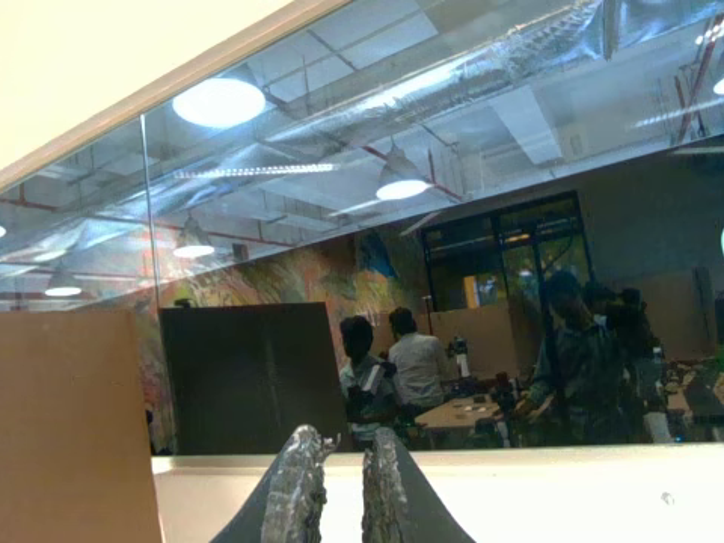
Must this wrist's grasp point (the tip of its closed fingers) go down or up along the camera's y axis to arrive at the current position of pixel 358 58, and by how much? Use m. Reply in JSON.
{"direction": "up", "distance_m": 0.638}

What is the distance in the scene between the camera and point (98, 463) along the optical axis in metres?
1.050

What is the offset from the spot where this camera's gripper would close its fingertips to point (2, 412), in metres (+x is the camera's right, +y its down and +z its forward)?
(-0.689, 0.237, 0.820)

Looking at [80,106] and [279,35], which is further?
[80,106]

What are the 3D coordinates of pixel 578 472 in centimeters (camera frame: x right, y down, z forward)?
(32.1, 29.9, 73.1)

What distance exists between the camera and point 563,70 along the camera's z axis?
4.107 ft

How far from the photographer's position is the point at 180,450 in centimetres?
117.0

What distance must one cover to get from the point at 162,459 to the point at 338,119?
45.36 inches

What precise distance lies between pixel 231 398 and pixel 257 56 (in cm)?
87.3

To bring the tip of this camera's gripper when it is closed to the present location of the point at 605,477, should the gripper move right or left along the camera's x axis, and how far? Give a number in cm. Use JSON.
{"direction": "right", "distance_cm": 35.6}

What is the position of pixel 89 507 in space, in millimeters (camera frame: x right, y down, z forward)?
(-576, 499, 1012)

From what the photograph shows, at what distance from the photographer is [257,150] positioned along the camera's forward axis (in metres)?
1.825

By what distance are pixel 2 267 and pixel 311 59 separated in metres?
1.938

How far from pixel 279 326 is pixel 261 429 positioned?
29.1 centimetres

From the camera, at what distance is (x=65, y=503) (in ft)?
3.193

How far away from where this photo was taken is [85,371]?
1068 mm

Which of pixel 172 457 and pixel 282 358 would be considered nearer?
pixel 172 457

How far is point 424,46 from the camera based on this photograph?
134.2cm

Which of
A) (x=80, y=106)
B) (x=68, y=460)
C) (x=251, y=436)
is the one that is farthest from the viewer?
(x=80, y=106)

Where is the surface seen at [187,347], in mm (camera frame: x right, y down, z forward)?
(-463, 202, 1287)

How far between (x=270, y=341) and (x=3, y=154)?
1.079 metres

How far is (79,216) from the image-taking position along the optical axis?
2.333 metres

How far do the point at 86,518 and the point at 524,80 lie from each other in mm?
1468

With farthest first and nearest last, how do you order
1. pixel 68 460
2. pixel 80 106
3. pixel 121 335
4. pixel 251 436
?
1. pixel 80 106
2. pixel 251 436
3. pixel 121 335
4. pixel 68 460

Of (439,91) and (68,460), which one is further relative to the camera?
(439,91)

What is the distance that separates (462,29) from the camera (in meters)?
1.283

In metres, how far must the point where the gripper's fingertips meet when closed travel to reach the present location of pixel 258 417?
1.255
